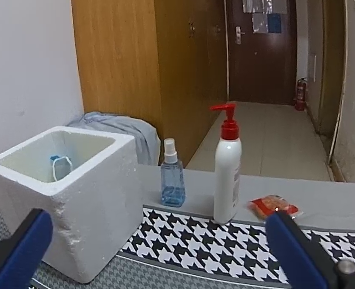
camera to the small blue spray bottle at (172, 174) distance pls
Use a full sentence.

In this image, the depth of the small blue spray bottle at (172, 174) is roughly 0.46 metres.

Guess how far the white pump bottle at (227, 174) is from the lens. Use a full sentence.

In this image, the depth of the white pump bottle at (227, 174) is roughly 0.39 metres.

So how far is the spot at pixel (44, 42) from the white pump bottle at (227, 174)? Use a full sentence.

The real-world distance between the spot at pixel (44, 42) and the white pump bottle at (227, 174) is approximately 1.38 metres.

ok so the spot at pixel (319, 43) and the spot at pixel (84, 11), which one is further away from the camera in this shot
Use a full sentence.

Measured from the camera, the farther of the spot at pixel (319, 43) and the spot at pixel (84, 11) is the spot at pixel (319, 43).

Of the two, the spot at pixel (288, 143) and the spot at pixel (95, 1), which is closest to the camera? Use a full sentence.

For the spot at pixel (288, 143) versus the spot at pixel (95, 1), closer to the camera is the spot at pixel (95, 1).

